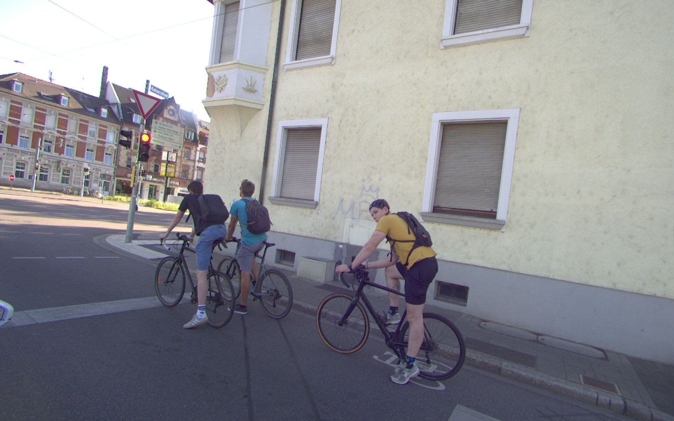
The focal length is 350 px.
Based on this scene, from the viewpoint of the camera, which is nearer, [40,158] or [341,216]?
[341,216]

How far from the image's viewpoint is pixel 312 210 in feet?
27.0

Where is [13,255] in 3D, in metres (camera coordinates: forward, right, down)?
(6.74, -6.32, 0.67)

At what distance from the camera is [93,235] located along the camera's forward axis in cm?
1108

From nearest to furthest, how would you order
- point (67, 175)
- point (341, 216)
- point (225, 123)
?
point (341, 216) → point (225, 123) → point (67, 175)

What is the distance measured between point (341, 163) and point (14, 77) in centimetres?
6058

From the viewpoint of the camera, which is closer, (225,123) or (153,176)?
(225,123)

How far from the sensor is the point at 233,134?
9740 millimetres

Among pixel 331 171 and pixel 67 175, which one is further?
pixel 67 175

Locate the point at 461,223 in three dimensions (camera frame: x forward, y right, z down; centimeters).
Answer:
(638, 226, 6)

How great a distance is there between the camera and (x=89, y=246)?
900 centimetres

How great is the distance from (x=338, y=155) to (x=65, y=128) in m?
56.9

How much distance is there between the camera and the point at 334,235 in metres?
7.88

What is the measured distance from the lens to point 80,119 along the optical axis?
164ft

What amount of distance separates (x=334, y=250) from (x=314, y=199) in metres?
1.37

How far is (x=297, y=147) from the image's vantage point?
8.76m

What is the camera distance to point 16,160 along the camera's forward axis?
44.4 meters

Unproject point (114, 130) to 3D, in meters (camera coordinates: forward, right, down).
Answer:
(53.93, -34.81, -13.38)

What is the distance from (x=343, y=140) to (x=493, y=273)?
4.10 meters

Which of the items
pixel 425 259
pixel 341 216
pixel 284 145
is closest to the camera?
pixel 425 259

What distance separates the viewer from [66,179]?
163 ft

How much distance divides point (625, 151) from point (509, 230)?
78.2 inches

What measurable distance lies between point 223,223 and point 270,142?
498 cm
